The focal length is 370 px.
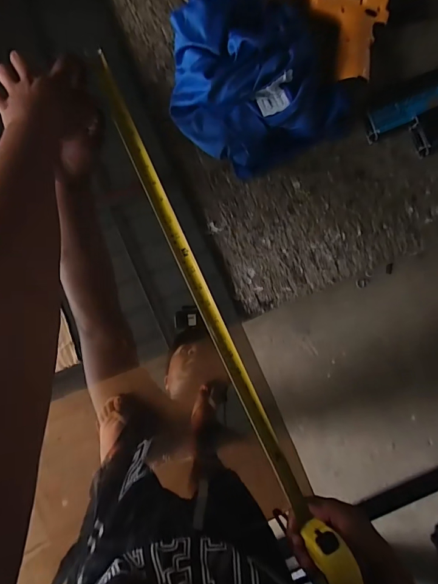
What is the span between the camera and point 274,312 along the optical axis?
1.322 metres

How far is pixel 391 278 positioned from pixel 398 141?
0.903 meters

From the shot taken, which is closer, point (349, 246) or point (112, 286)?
point (349, 246)

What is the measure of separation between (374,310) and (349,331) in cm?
12.4

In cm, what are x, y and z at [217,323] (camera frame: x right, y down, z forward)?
(-0.2, 4.2, 50.6)

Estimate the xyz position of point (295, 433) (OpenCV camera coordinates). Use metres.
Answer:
(0.269, 0.494, 1.311)

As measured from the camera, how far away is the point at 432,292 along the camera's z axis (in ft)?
4.458

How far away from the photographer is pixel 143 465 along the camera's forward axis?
0.596 metres

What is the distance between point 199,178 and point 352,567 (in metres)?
0.525

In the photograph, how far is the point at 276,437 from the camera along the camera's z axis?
0.505m

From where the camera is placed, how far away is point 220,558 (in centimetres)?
35.5

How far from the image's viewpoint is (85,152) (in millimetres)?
539

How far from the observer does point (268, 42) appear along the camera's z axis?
438 mm

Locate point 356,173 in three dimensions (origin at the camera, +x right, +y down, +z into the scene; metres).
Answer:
(0.206, -0.178, 0.550)

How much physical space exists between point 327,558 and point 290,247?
387 mm

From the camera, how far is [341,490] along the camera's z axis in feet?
4.332

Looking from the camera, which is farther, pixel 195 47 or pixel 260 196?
pixel 260 196

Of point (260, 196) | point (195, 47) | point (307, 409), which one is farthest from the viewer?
point (307, 409)

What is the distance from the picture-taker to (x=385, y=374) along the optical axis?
4.490 ft

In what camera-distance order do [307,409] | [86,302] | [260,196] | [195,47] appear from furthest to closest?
1. [307,409]
2. [86,302]
3. [260,196]
4. [195,47]

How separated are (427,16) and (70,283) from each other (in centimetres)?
70.8

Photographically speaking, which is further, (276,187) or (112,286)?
(112,286)

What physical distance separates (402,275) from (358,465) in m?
0.708
